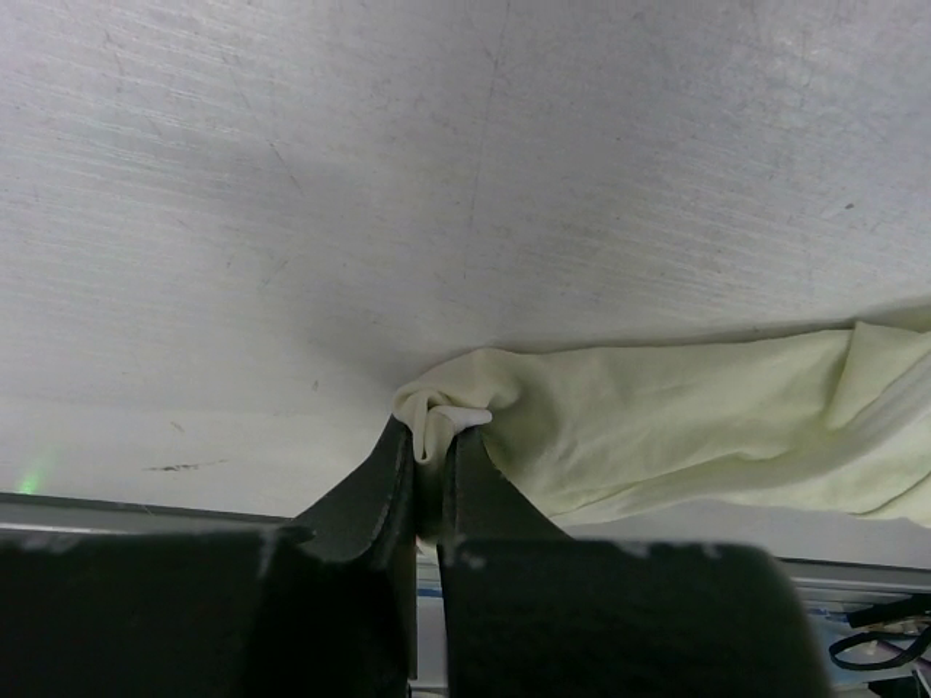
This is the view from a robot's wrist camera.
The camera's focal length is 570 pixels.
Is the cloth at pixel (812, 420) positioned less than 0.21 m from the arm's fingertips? Yes
